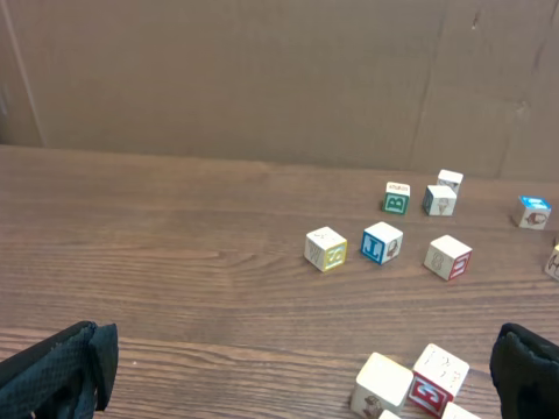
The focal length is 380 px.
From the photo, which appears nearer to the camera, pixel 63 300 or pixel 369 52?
pixel 63 300

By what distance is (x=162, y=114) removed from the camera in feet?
2.074

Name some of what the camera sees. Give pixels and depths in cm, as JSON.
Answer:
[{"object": "cardboard", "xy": [207, 80], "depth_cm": 59.2}]

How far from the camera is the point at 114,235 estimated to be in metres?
0.428

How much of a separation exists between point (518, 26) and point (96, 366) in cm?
61.3

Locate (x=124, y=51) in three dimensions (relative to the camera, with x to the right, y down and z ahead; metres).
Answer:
(-0.240, -0.244, 0.590)

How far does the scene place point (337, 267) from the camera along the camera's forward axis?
39.0 centimetres

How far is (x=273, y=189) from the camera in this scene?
538mm

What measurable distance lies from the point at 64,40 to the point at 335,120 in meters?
0.441

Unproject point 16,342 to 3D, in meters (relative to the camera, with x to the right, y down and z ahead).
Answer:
(-0.204, 0.103, 0.296)

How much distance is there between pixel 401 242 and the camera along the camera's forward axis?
0.398 metres

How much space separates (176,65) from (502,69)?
18.89 inches

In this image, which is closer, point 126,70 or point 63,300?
point 63,300

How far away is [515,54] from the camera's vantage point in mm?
510

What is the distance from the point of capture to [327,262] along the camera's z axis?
381mm

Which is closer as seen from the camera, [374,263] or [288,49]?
[374,263]

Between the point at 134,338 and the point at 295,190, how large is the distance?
30.3 cm

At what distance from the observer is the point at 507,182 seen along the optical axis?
587mm
